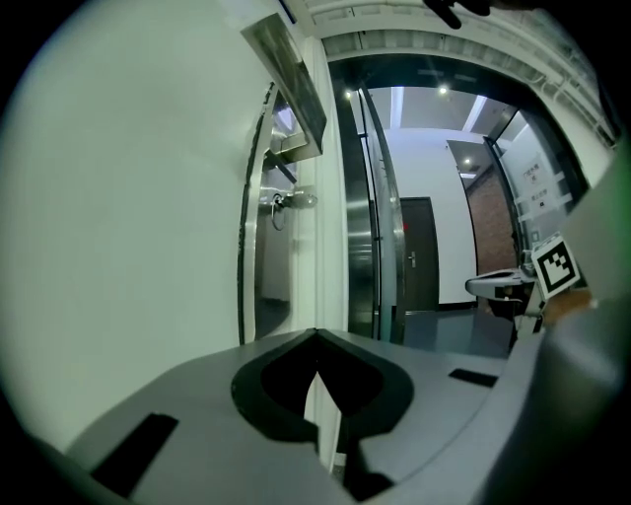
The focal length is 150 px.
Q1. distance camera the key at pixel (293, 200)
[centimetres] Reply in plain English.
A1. From where the picture was taken, the key at pixel (293, 200) is about 15.2 cm away.

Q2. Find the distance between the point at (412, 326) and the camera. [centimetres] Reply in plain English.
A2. Relative to the camera, the point at (412, 326) sits at a depth of 201.7 cm.

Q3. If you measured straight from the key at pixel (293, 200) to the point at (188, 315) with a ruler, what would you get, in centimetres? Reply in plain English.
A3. The Euclidean distance from the key at pixel (293, 200) to the point at (188, 315) measures 13.5 cm.

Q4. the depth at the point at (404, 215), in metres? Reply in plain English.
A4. The z-distance from the camera to the point at (404, 215) is 2.853 m.

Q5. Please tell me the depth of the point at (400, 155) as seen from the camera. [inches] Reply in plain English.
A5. The point at (400, 155) appears at a camera distance of 116.4 in.

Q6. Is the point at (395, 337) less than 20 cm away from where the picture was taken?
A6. No

